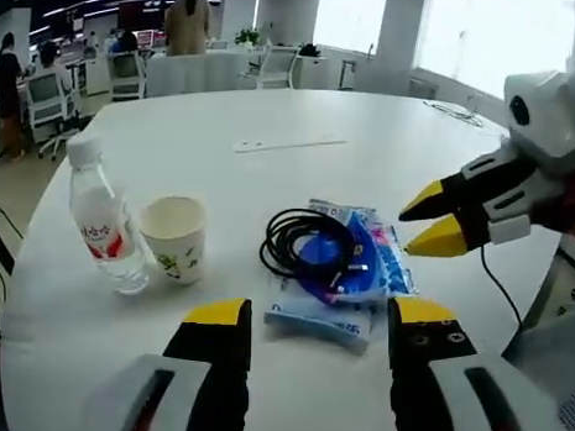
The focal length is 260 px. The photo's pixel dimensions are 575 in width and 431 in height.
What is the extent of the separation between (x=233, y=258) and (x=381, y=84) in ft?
10.89

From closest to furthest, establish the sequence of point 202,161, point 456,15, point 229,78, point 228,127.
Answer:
point 202,161
point 228,127
point 229,78
point 456,15

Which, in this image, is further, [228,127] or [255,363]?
[228,127]

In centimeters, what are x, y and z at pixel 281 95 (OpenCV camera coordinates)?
(-3.5, -49.1, 99.9)

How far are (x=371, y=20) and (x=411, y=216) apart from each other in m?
3.82

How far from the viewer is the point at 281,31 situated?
15.806ft

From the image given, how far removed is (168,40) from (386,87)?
2.65 metres

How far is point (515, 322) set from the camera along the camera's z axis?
0.742 feet

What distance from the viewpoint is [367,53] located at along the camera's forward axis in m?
2.91

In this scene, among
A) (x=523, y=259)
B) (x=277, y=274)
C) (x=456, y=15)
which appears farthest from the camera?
(x=456, y=15)

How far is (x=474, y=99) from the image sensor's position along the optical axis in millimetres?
1442

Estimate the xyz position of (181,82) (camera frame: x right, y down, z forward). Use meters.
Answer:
(-0.495, -0.573, 0.988)

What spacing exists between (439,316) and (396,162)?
56.0cm

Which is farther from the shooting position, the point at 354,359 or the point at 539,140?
the point at 354,359

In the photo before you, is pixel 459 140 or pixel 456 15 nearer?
pixel 459 140

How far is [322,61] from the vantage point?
3.09m

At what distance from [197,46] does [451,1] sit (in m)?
2.76

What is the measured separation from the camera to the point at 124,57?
1.88 metres

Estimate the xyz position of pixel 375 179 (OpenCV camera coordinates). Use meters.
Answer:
(0.175, -0.070, 0.497)

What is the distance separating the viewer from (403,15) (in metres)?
2.18

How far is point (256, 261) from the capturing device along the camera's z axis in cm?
31.4

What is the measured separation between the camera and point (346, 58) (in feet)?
10.81

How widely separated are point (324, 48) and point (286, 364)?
14.790ft
